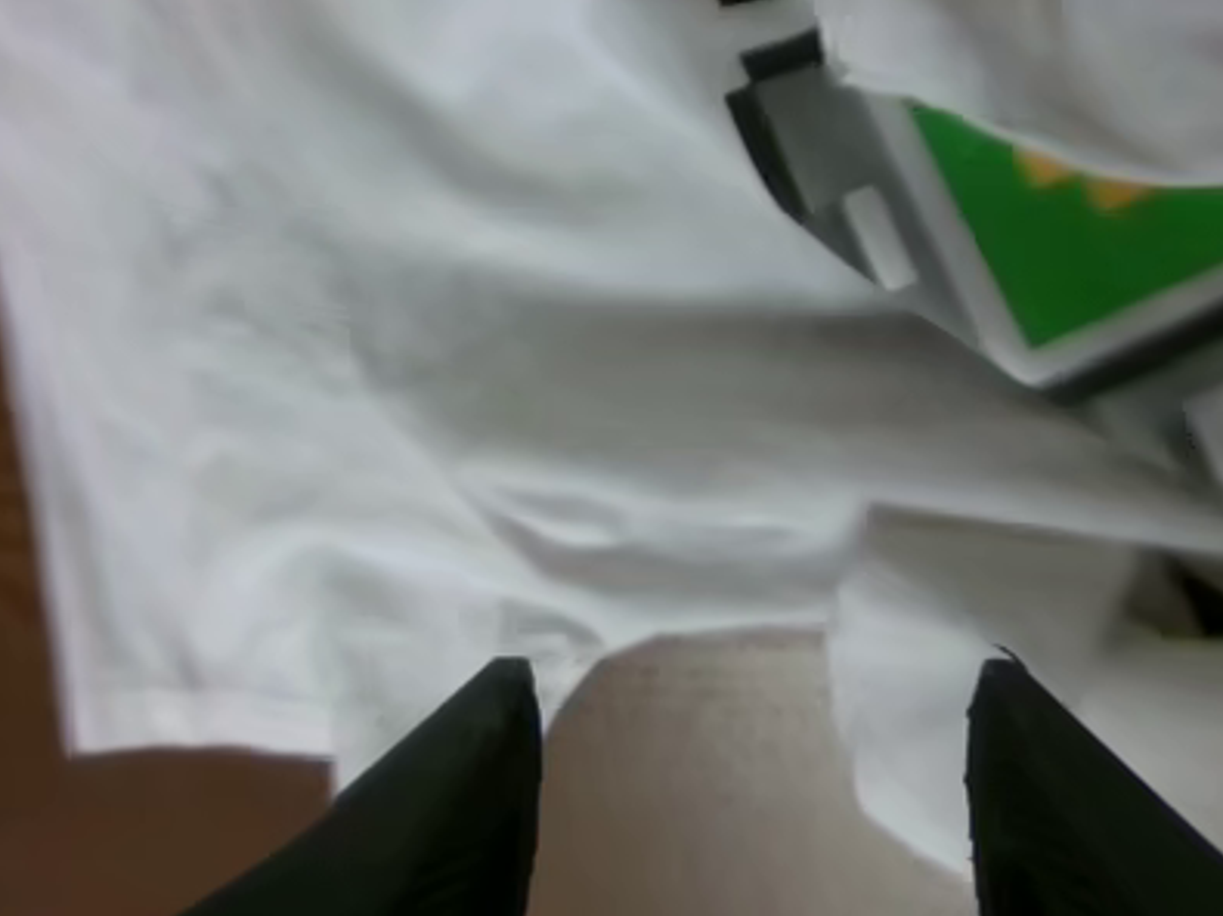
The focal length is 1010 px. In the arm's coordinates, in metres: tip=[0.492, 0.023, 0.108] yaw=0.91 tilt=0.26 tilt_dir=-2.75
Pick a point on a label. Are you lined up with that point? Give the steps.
Label: at (1106, 267)
Spot straight below the gripper: (877, 407)
Offset right in the picture ~ 0.038 m
Offset up in the picture ~ 0.027 m
Picture right, in the arm's axes = (cos(yaw), sin(yaw)) = (cos(0.91), sin(0.91)) = (0.614, 0.790)
Picture up, in the arm's axes = (-sin(yaw), cos(yaw)) = (-0.790, 0.614)
Move = offset right * picture right + offset up * picture up = 0.038 * (0.614, 0.790) + 0.027 * (-0.790, 0.614) = (0.002, 0.047) m
New position = tip + move = (0.492, 0.023) + (0.002, 0.047) = (0.494, 0.070) m
Distance to move = sqrt(0.002**2 + 0.047**2) = 0.047 m
Lined up (within 0.02 m)? 0.047 >= 0.02, so no
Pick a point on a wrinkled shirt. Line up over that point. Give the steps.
Wrinkled shirt: at (397, 283)
Spot straight below the gripper: (877, 407)
Offset right in the picture ~ -0.108 m
Offset up in the picture ~ 0.014 m
Picture right, in the arm's axes = (cos(yaw), sin(yaw)) = (cos(0.91), sin(0.91)) = (0.614, 0.790)
Picture up, in the arm's axes = (-sin(yaw), cos(yaw)) = (-0.790, 0.614)
Move = offset right * picture right + offset up * picture up = -0.108 * (0.614, 0.790) + 0.014 * (-0.790, 0.614) = (-0.077, -0.077) m
New position = tip + move = (0.492, 0.023) + (-0.077, -0.077) = (0.415, -0.054) m
Distance to move = sqrt((-0.077)**2 + (-0.077)**2) = 0.109 m
Already lined up (within 0.02 m)? 0.109 >= 0.02, so no
